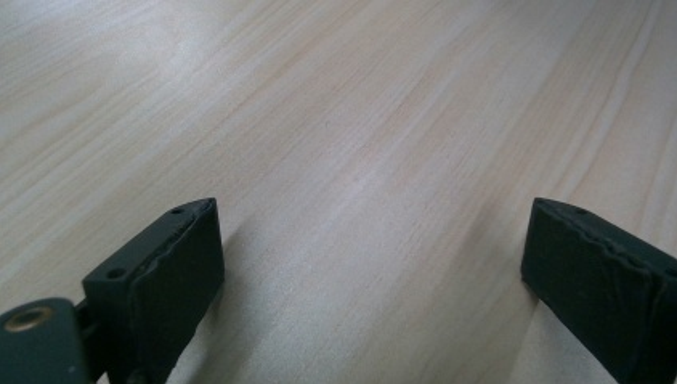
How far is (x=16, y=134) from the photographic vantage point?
12.5cm

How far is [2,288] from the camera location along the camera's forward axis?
0.100m

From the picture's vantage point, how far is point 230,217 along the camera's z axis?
111 mm

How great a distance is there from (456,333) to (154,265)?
0.253 ft

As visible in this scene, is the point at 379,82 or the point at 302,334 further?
the point at 379,82

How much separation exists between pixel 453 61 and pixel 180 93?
111mm

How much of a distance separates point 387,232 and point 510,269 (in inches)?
1.50

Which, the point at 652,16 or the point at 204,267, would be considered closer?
the point at 204,267

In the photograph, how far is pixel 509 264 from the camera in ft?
0.341

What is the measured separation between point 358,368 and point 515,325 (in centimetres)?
4.5

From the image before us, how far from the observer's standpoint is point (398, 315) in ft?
0.318

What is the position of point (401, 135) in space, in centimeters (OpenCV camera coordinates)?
(2.3, -2.0, 12.6)

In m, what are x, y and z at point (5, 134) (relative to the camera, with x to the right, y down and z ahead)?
(-0.120, -0.021, 0.125)

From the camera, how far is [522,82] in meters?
0.139

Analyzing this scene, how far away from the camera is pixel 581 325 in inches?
2.81

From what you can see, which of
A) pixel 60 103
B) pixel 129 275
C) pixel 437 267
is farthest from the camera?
pixel 60 103

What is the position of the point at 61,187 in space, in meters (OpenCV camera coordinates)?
(-0.092, -0.002, 0.115)

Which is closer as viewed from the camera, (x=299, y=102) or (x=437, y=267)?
(x=437, y=267)

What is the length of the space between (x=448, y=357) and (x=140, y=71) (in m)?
0.152

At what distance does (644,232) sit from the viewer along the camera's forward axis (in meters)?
0.109

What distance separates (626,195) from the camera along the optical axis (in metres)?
0.115

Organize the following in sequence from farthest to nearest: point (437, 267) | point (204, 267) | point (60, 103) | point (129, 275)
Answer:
point (60, 103), point (437, 267), point (204, 267), point (129, 275)

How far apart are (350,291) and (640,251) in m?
0.066
